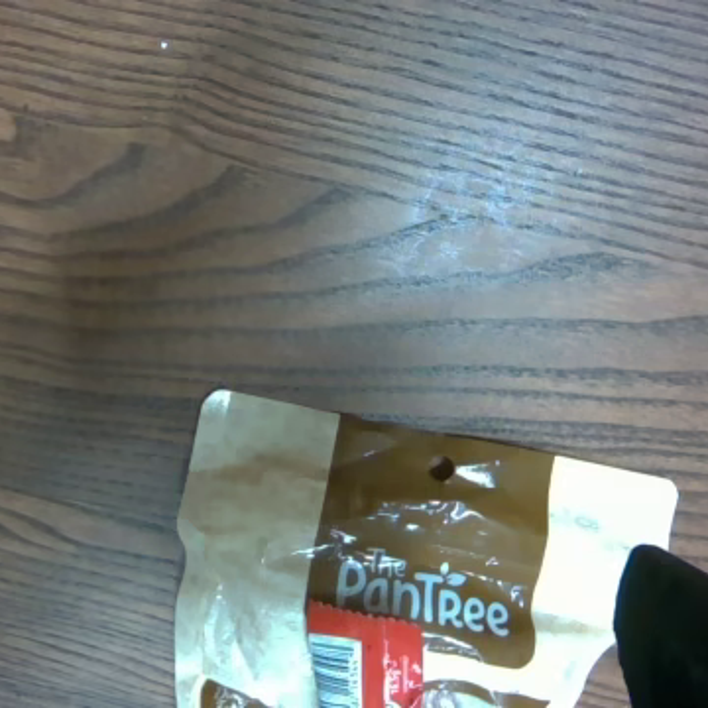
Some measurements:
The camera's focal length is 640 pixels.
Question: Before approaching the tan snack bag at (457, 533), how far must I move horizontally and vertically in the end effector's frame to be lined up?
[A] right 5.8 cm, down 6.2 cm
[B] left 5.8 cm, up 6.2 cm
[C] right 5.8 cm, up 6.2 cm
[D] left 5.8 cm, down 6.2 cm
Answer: [A]

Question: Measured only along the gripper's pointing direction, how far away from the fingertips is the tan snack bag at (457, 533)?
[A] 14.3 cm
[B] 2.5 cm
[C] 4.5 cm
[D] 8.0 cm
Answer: [D]

